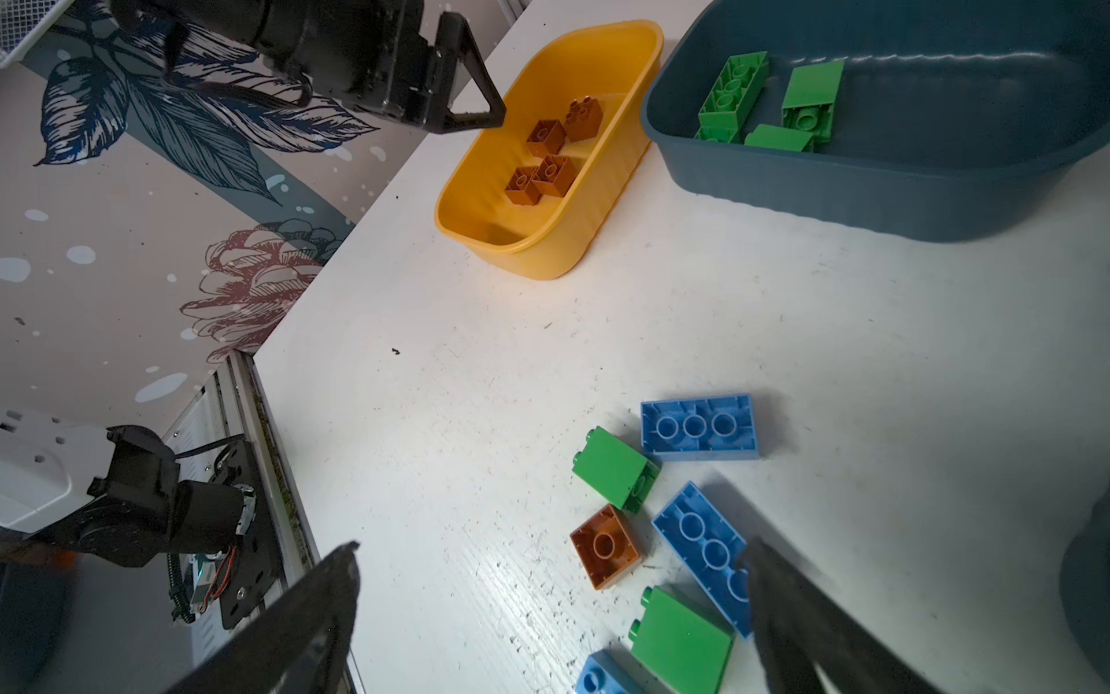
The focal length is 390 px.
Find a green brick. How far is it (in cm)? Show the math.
Pixel: (610, 466)
Edges: (598, 493), (629, 447)
Apparent size = √((629 − 598)² + (493 − 447)²) = 55 px
Physical size ≈ 3.1 cm
Depth = focal length × physical size ÷ apparent size = 390 × 3.1 ÷ 55 = 22.0 cm
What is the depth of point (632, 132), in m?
0.33
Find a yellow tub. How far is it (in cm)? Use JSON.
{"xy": [603, 61], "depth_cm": 40.1}
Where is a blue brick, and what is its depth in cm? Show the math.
Pixel: (691, 524)
Edges: (695, 577), (743, 540)
Apparent size = √((743 − 695)² + (577 − 540)²) = 61 px
Physical size ≈ 3.1 cm
Depth = focal length × physical size ÷ apparent size = 390 × 3.1 ÷ 61 = 19.8 cm
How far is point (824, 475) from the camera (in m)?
0.21
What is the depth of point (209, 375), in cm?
62.9
